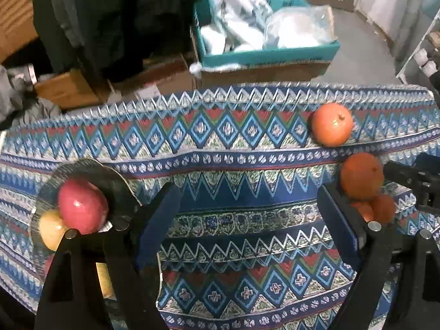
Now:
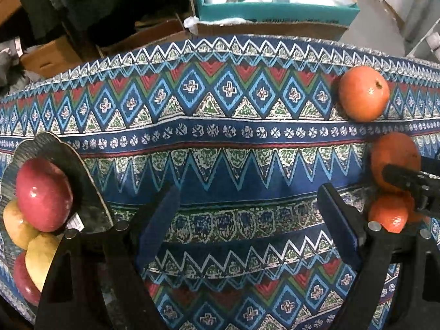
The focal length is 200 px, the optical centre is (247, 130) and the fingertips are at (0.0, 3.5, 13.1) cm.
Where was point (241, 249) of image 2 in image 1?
[238, 241]
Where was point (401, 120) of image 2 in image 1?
[373, 141]
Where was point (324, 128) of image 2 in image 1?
[301, 153]
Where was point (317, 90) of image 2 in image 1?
[295, 125]
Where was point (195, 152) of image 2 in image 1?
[205, 174]
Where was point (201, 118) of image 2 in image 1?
[209, 151]
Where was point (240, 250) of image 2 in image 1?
[237, 242]
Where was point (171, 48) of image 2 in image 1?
[183, 97]
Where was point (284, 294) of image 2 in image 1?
[272, 278]
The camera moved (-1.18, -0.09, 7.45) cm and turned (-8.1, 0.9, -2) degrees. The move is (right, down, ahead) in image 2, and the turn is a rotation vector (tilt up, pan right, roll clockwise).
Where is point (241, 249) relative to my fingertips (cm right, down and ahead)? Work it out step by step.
In image 1: (238, 241)
Lens distortion: large, but it mostly cancels out here
Without the rotation = (238, 241) rotated by (8.1, -0.9, 2) degrees = (232, 206)
Disparity in y = 206 - 249 = -43 px
Pixels from centre = 206 - 130 = 76 px
Depth = (focal length · move down - pixels from centre · move ahead) / disparity = (200 · (-0.09) - 76 · 7.45) / (-43) = (-18 - 566.2) / (-43) = -584.2 / (-43) = 13.6 cm
Right of the camera ≈ -0.5 cm
Down from the camera ≈ 9.2 cm
From the fingertips = (right, down, depth) - fingertips = (-0.5, 9.2, 13.6) - (0.0, 3.5, 13.1) = (-0.5, 5.7, 0.5) cm
Is that point where the fingertips would close? no
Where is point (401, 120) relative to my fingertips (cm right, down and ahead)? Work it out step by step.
In image 1: (373, 141)
Lens distortion: too large to triangulate
Estimated depth ≈ 23.1 cm
Right of the camera ≈ 22.8 cm
Down from the camera ≈ -1.5 cm
From the fingertips = (right, down, depth) - fingertips = (22.8, -1.5, 23.1) - (0.0, 3.5, 13.1) = (22.8, -5.0, 10.0) cm
Is that point where the fingertips would close? no
